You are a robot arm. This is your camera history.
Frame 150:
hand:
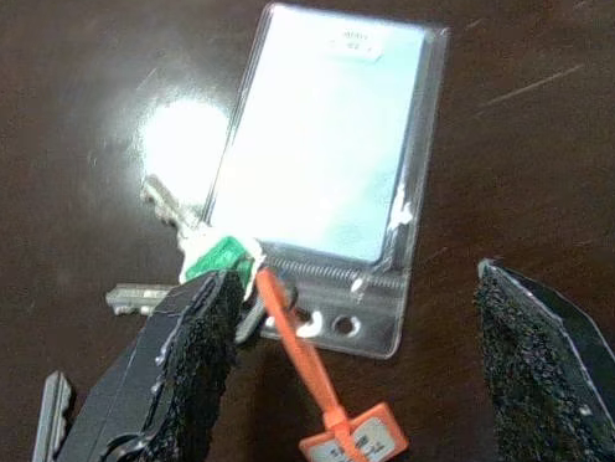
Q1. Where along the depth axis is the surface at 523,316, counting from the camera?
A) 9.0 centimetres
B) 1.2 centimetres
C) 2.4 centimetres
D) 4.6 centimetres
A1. A)

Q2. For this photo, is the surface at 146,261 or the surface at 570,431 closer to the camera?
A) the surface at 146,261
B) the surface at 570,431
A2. B)

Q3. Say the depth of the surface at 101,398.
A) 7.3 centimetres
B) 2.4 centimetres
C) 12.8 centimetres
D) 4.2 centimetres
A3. A)

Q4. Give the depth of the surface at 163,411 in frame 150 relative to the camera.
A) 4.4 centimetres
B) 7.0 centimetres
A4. B)

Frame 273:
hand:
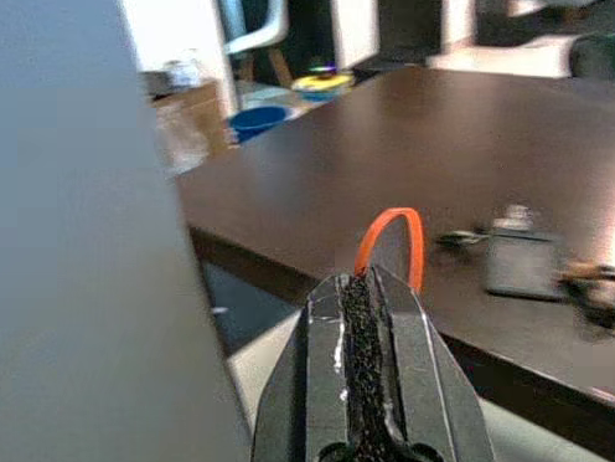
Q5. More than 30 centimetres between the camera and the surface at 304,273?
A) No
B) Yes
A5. B)

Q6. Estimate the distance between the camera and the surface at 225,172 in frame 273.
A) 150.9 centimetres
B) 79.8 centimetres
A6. B)

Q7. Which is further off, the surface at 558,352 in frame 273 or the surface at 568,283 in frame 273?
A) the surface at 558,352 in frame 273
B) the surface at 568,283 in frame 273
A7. B)

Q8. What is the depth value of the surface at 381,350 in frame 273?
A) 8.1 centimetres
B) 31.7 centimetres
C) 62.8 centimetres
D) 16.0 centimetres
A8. A)

